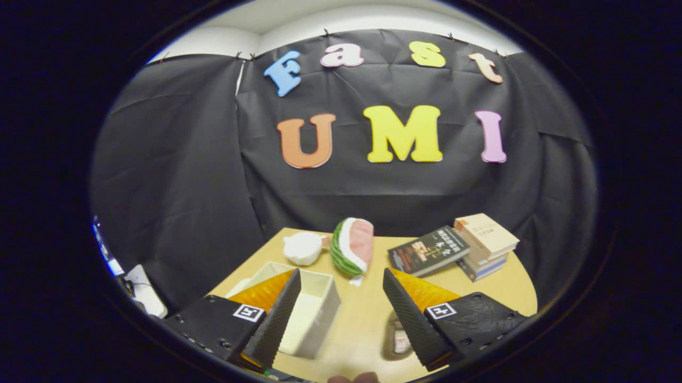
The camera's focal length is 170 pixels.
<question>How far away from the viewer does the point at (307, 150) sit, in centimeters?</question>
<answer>85.2cm</answer>
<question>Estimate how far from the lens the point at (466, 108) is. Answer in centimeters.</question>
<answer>59.6cm</answer>
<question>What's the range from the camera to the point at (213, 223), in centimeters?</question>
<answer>74.7cm</answer>
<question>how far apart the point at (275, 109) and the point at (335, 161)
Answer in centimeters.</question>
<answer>53.3cm</answer>
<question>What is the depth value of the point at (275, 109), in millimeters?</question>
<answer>828mm</answer>
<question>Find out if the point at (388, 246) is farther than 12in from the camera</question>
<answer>yes</answer>
